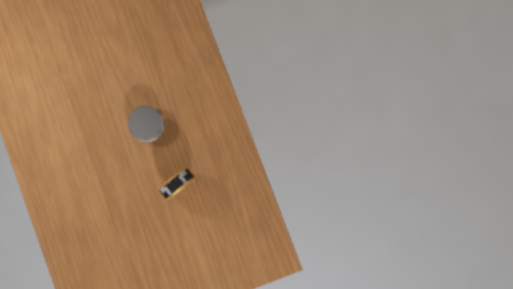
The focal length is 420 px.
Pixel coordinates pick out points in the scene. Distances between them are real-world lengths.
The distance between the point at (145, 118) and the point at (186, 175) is 173 millimetres.
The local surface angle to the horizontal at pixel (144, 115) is 0 degrees.
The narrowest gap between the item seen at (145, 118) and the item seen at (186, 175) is 101 millimetres.
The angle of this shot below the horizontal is 82 degrees.
